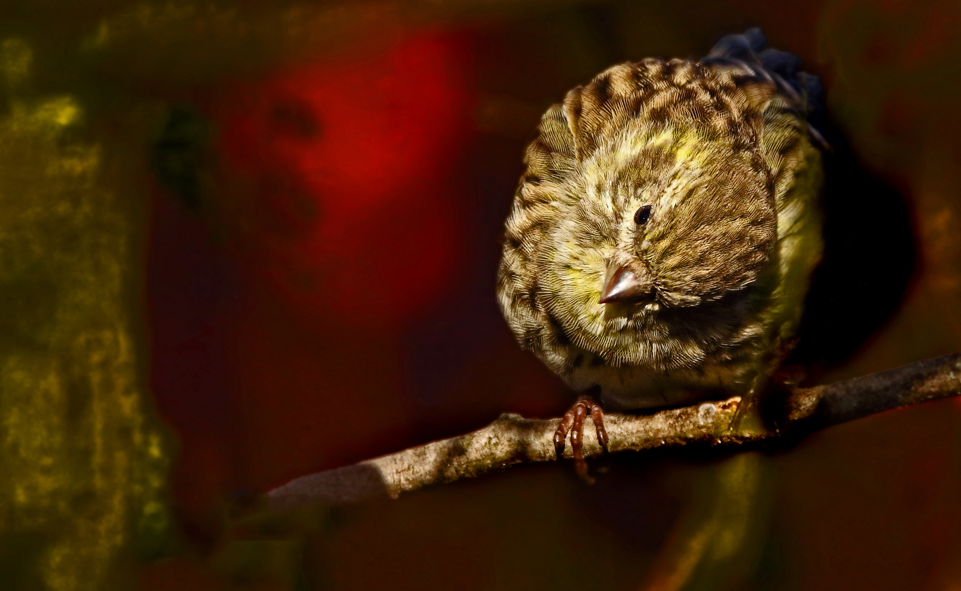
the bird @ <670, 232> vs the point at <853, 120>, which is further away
The bird @ <670, 232>.
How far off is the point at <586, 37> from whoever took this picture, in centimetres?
14.8 centimetres.
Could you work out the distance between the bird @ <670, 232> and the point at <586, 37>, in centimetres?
4.2 centimetres.
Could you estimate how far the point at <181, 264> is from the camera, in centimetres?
14.2 centimetres.
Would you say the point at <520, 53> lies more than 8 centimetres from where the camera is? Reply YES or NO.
YES.
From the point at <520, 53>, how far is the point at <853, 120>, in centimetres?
4.8 centimetres.
